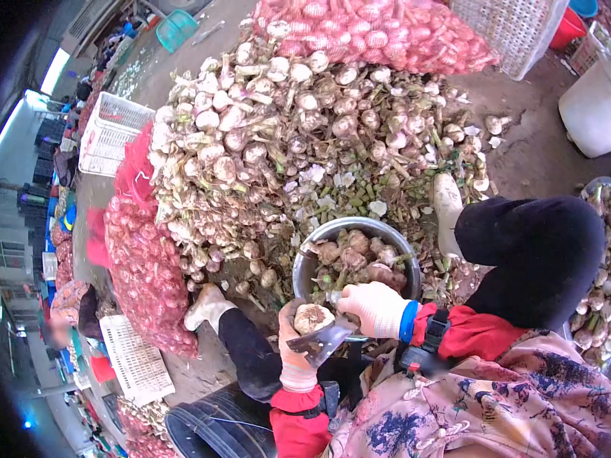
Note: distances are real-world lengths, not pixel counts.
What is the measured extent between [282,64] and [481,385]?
2.191ft

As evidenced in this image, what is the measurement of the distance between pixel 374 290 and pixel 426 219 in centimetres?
36.4

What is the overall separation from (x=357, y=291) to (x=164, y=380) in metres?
1.371

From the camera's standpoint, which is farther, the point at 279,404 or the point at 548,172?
the point at 548,172

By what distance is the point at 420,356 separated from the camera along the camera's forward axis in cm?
26.8

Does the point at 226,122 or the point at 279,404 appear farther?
the point at 226,122

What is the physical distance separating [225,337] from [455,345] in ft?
2.115

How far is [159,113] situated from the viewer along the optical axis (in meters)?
0.421

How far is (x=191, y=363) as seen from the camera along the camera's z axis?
98.3 cm

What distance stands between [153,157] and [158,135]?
165 millimetres

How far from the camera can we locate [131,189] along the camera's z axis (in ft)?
2.076

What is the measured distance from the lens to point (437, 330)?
26.9 centimetres

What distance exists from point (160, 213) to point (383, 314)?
2.330ft

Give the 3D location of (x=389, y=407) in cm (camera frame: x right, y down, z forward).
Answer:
(10.5, 24.6, 24.1)

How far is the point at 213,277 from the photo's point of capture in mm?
907

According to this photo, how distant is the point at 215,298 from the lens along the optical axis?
83.0 cm

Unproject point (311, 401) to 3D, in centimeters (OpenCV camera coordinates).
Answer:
(-0.1, 26.2, 29.2)

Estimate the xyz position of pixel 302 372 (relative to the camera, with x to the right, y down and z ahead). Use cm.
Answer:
(-1.1, 21.0, 30.4)

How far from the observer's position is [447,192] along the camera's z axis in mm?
540

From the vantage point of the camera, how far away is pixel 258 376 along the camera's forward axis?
1.644ft
